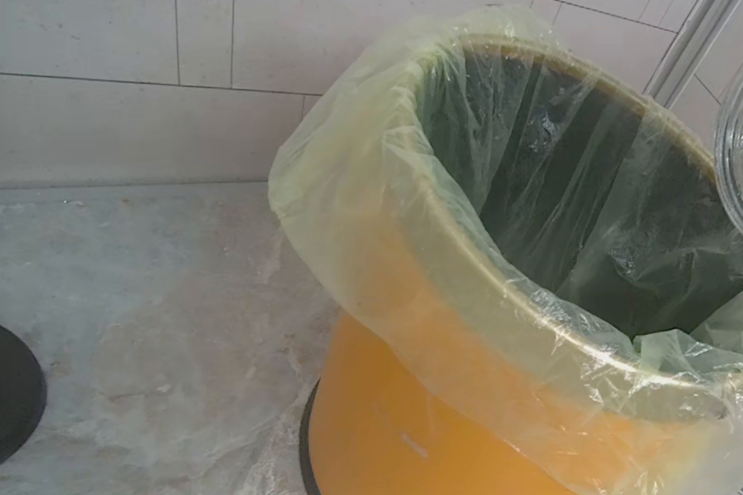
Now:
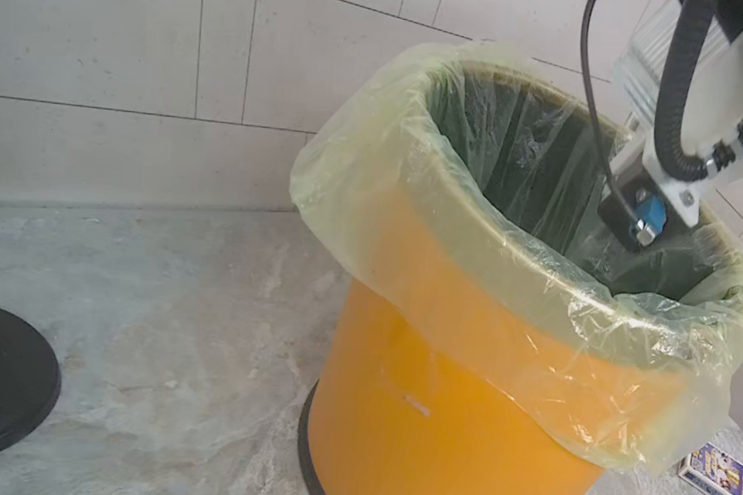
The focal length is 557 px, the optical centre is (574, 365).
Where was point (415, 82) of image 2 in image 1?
[403, 75]
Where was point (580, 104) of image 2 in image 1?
[603, 77]
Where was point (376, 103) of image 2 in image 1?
[359, 100]
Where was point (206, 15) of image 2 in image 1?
out of view
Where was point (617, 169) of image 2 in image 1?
moved
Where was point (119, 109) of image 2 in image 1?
[94, 79]
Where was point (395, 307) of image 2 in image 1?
[386, 341]
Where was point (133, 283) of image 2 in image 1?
[121, 274]
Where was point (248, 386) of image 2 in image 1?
[246, 387]
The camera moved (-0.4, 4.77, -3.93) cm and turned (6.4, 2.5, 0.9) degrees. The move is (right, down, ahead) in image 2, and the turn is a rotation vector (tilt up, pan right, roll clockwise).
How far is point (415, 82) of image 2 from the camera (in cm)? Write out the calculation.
In image 1: (403, 75)
Lens distortion: small, but non-square pixels can throw off triangulation
Estimated depth ≈ 28.6 cm
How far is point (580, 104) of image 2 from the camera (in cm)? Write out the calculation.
In image 1: (603, 77)
Lens distortion: small, but non-square pixels can throw off triangulation
Estimated depth ≈ 39.5 cm
